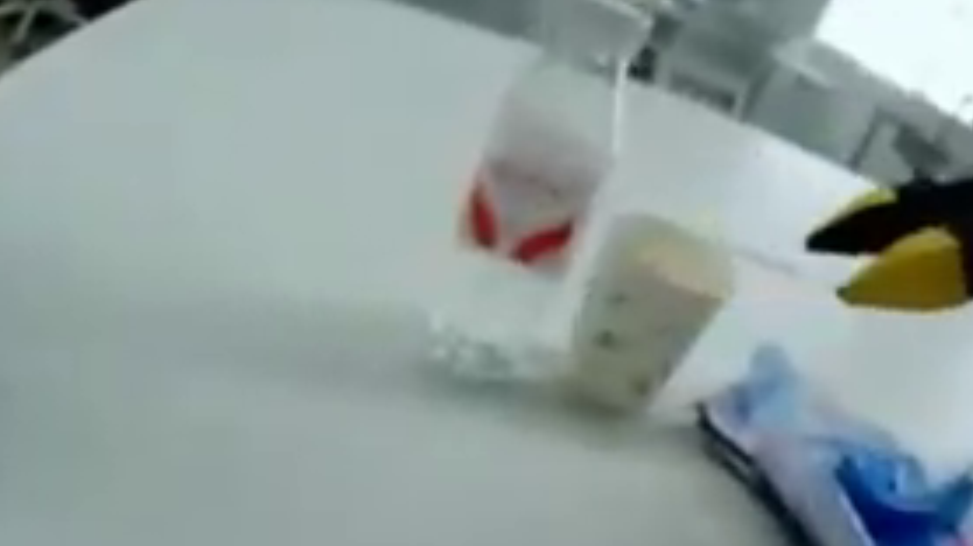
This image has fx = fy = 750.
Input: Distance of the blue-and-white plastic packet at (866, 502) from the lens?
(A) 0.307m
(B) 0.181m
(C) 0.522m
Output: (A)
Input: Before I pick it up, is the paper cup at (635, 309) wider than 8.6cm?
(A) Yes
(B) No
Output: (B)
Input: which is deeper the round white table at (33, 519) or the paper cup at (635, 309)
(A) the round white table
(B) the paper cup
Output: (B)
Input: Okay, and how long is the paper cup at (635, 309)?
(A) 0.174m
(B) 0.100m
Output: (B)
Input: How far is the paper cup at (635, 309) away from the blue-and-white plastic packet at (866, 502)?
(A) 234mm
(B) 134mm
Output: (B)
